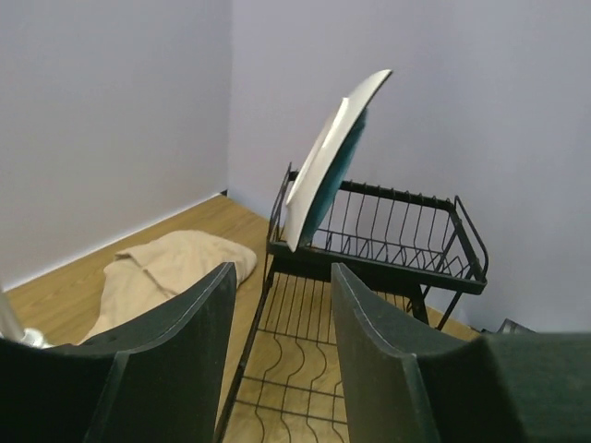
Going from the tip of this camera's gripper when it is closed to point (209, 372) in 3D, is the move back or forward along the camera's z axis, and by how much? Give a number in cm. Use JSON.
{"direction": "back", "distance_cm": 4.2}

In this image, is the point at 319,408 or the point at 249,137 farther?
the point at 249,137

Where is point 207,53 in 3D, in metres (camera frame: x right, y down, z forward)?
(-0.194, -0.371, 0.770)

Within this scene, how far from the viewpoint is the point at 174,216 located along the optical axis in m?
0.877

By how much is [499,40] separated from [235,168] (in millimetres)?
659

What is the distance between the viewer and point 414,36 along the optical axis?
24.17 inches

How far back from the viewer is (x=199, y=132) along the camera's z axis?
2.768 feet

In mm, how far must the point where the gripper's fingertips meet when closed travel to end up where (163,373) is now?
81

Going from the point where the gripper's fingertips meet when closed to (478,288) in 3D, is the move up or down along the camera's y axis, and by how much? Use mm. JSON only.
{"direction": "down", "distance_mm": 53}

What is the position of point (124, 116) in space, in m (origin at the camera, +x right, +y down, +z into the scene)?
(-0.329, -0.207, 0.679)

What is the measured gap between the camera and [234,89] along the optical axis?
2.849ft

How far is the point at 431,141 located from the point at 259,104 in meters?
0.402

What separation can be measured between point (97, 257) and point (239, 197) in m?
0.407

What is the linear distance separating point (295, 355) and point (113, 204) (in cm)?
48.1

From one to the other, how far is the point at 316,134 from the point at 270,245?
433mm

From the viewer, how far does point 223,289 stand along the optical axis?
0.417 feet

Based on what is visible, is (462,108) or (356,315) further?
(462,108)

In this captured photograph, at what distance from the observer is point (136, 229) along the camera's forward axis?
2.659ft

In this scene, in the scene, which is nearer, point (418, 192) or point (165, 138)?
point (418, 192)

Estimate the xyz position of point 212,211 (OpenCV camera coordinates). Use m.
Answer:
(-0.216, -0.036, 0.920)

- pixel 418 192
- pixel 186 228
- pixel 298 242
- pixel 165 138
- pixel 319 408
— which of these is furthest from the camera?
pixel 186 228

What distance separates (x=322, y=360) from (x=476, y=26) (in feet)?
1.904

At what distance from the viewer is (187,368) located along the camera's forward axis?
87mm

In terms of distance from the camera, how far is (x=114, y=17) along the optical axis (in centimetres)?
59.1

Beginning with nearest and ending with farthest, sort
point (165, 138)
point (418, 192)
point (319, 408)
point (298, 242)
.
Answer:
point (298, 242)
point (319, 408)
point (418, 192)
point (165, 138)

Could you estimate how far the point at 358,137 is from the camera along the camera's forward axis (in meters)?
0.388

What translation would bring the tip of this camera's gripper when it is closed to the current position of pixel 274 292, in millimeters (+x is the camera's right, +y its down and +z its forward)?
(-37, 106, 533)
